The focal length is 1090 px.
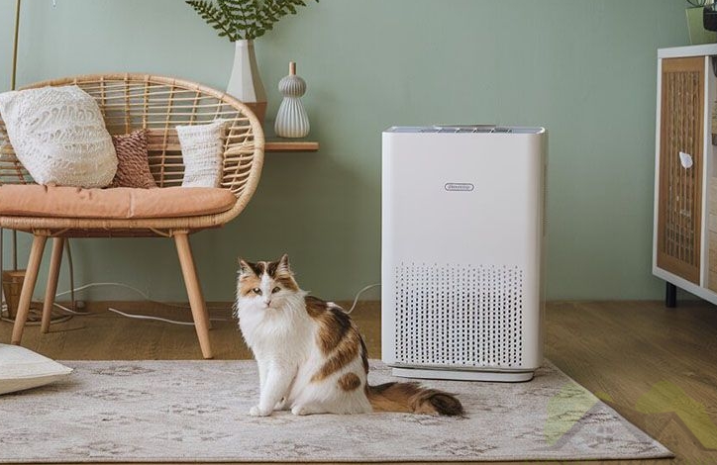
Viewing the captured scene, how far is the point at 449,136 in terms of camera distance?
271 cm

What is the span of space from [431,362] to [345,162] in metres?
1.29

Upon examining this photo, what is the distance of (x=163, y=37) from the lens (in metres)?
3.82

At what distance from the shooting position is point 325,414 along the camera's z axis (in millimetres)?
2395

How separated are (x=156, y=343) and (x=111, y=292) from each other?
703 mm

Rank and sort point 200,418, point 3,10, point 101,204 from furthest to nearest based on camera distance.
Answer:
point 3,10, point 101,204, point 200,418

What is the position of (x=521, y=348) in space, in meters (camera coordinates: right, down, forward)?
(0.41, 0.29, 2.73)

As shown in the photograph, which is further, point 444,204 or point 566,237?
point 566,237

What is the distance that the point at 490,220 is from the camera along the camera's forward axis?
272cm

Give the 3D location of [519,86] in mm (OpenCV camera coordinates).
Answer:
(580, -526, 3914)

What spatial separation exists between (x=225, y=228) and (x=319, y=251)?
0.35 meters

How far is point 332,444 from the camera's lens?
7.10 ft

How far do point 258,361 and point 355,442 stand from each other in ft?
1.14

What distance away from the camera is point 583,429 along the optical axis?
7.50 feet

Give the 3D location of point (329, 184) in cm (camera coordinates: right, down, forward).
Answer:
(-11, -17, 391)

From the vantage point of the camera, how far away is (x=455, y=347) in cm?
276

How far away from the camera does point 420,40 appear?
153 inches

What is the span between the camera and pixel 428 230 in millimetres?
2748

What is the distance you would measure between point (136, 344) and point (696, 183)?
181cm

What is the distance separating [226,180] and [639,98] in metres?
1.55

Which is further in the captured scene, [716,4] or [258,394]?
[716,4]

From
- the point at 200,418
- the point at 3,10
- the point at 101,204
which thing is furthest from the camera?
the point at 3,10

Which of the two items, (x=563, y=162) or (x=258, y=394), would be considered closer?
(x=258, y=394)
